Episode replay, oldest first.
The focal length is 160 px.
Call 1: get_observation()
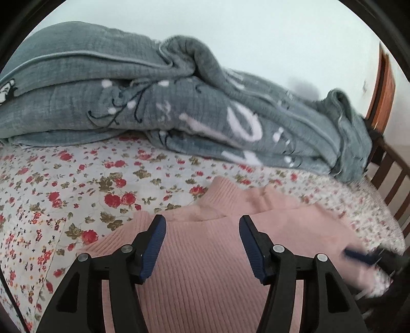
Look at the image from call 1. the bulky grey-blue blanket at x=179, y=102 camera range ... 23.3 cm
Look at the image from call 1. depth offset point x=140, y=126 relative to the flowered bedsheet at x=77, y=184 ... 8.4 cm
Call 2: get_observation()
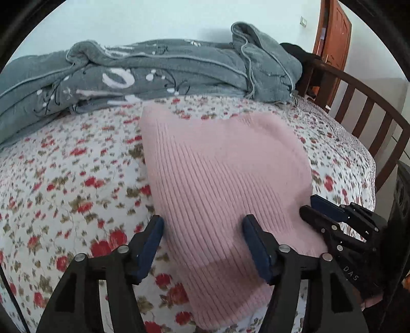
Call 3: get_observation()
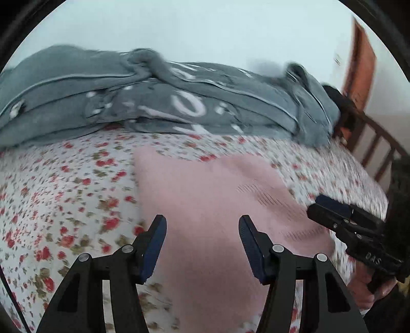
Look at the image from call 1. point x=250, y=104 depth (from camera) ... 29.3 cm
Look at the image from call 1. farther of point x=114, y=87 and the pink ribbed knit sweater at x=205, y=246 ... point x=114, y=87
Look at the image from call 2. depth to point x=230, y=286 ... 8.6 cm
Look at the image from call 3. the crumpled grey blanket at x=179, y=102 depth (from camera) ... 37.3 cm
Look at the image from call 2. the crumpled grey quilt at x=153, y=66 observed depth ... 35.8 cm
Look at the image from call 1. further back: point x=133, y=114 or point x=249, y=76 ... point x=249, y=76
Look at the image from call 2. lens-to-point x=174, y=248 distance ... 10.3 cm
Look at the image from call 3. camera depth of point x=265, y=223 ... 17.9 cm
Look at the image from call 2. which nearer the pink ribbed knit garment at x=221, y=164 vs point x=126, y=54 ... the pink ribbed knit garment at x=221, y=164
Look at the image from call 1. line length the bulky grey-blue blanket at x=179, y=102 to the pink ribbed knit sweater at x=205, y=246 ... 21.2 cm
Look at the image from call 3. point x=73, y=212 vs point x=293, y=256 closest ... point x=293, y=256
